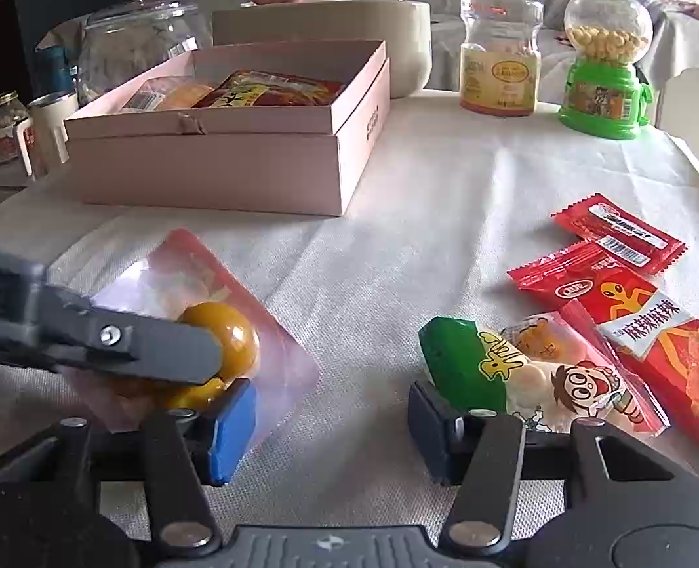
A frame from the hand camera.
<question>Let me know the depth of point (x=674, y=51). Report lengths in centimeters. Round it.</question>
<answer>The camera is 115 cm from point (x=674, y=51).</answer>
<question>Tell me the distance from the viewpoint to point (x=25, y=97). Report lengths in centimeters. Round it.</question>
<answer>Its depth is about 174 cm.</answer>
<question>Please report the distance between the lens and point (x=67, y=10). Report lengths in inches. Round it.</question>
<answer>It's 70 in away.</answer>
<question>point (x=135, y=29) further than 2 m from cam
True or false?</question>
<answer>False</answer>
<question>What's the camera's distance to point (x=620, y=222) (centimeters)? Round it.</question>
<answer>Point (x=620, y=222) sits about 26 cm away.</answer>
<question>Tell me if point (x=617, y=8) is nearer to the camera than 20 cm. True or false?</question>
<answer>False</answer>
